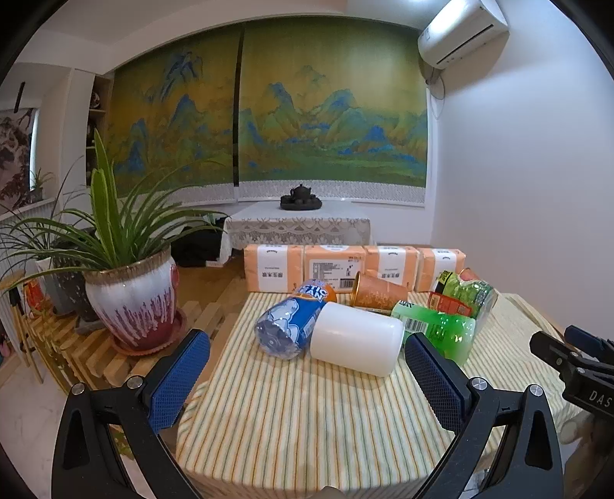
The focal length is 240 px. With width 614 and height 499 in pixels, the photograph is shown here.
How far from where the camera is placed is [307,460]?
0.484ft

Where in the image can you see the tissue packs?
[352,268]

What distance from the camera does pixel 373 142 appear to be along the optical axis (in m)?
1.595

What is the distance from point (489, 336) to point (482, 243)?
1100 mm

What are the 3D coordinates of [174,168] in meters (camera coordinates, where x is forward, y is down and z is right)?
(1.670, -0.685, -1.090)

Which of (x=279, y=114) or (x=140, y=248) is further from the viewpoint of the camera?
(x=279, y=114)

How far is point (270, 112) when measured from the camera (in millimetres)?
1545

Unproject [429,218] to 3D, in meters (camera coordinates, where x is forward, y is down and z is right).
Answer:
(1.745, -0.259, 0.991)

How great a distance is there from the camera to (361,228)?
108.6cm

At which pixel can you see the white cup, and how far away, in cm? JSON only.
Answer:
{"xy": [354, 337], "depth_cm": 23.7}

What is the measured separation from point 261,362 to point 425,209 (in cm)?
182.7

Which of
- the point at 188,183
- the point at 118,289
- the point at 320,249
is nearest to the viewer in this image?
the point at 118,289

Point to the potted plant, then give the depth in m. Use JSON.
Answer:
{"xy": [133, 303], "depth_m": 0.240}

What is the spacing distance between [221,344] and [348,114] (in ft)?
5.642

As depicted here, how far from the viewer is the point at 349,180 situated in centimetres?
169.6

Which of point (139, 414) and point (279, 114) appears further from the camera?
point (279, 114)

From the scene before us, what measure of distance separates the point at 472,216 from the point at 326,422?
4.846 feet

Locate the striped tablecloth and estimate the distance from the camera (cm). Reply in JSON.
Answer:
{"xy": [307, 415], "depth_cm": 19.8}

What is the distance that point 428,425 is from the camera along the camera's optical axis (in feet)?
0.554

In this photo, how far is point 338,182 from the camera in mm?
1705

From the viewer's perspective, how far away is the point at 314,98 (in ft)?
4.931
